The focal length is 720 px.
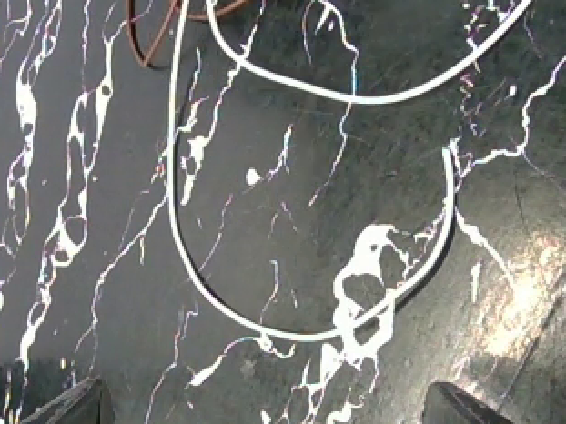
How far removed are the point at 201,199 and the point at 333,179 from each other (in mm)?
60

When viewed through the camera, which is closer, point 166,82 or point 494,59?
point 494,59

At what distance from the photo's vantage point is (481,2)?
0.677 feet

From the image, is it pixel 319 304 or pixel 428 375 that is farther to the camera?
pixel 319 304

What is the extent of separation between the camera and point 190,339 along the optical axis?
10.35 inches

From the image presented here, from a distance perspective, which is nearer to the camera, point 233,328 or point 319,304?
point 319,304

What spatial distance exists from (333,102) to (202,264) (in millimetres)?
77

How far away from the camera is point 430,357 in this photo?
200mm

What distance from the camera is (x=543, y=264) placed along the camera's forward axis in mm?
184

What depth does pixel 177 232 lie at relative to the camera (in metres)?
0.273

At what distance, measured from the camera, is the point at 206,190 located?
0.874 ft

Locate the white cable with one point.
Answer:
(313,339)

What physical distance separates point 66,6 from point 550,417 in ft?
0.904

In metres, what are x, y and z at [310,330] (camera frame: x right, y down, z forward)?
(0.009, 0.038, 0.229)

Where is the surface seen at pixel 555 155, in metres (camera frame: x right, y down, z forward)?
(0.070, -0.014, 0.187)

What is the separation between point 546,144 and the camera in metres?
0.188

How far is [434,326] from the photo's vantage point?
201 millimetres

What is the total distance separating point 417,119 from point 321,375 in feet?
0.275
